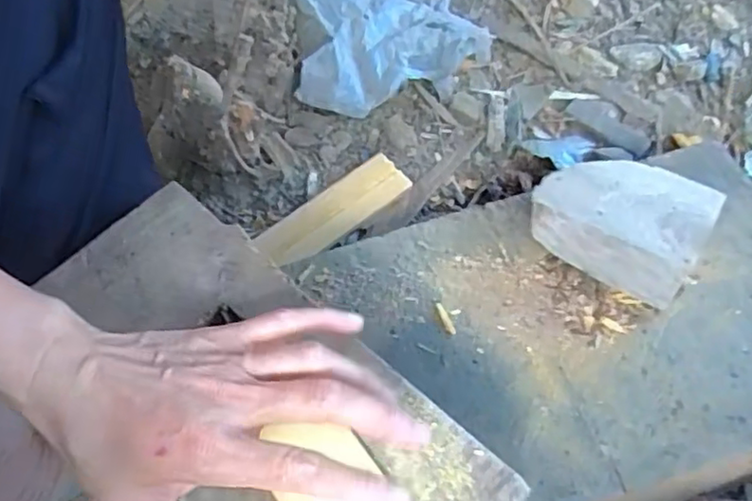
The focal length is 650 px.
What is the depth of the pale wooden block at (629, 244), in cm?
46.2
